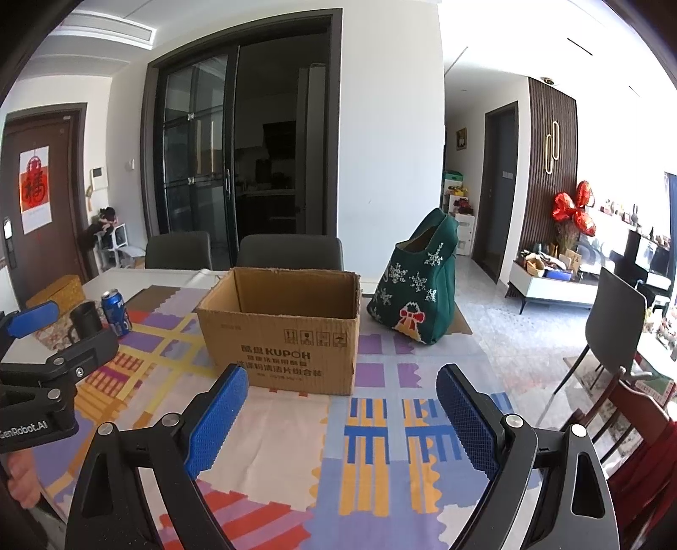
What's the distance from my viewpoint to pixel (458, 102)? roughly 285.6 centimeters
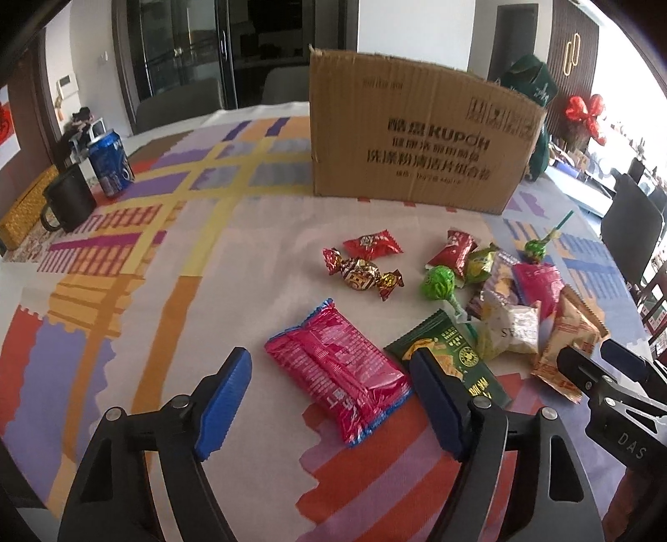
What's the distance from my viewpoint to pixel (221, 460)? roughly 11.3 centimeters
